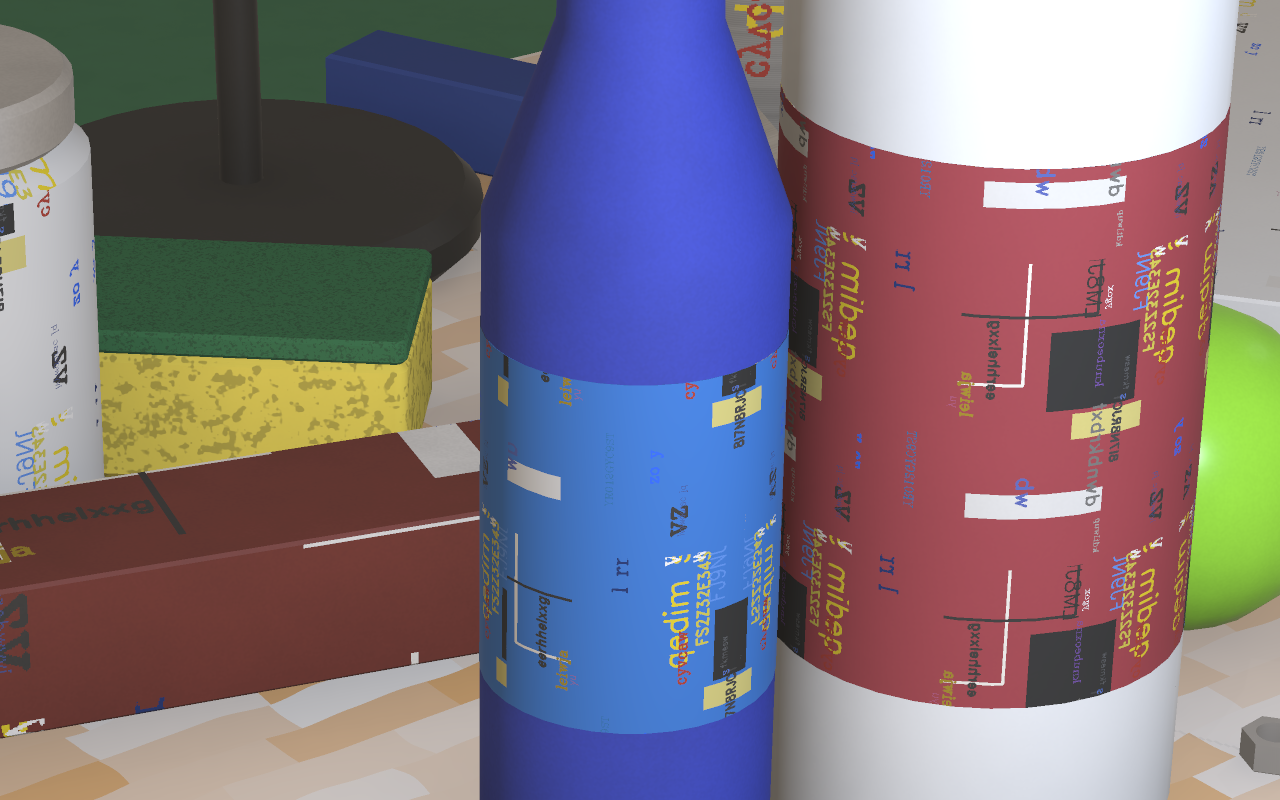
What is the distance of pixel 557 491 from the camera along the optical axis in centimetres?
74.9

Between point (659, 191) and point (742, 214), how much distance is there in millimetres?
18

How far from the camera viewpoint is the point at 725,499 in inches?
29.62

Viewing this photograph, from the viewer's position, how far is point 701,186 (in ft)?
2.39

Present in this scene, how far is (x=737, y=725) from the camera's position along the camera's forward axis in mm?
777

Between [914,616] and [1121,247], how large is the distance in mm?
86

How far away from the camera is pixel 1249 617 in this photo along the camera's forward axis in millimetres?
902

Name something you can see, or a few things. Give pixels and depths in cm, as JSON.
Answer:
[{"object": "sponge", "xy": [256, 347], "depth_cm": 93.8}]

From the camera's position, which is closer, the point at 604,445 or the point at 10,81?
the point at 604,445

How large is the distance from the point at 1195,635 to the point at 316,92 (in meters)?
2.61

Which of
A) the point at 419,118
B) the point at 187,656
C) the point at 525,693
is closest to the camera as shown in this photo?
the point at 525,693

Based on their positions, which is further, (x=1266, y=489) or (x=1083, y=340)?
(x=1266, y=489)

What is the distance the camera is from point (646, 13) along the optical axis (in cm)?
72.0

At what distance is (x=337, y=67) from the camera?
1155mm

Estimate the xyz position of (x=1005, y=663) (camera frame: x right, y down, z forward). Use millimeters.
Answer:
(72, 52, 775)

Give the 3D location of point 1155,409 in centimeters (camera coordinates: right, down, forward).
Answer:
(10.1, 0.2, 76.5)

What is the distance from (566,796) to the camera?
2.546 feet

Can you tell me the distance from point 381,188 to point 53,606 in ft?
0.91
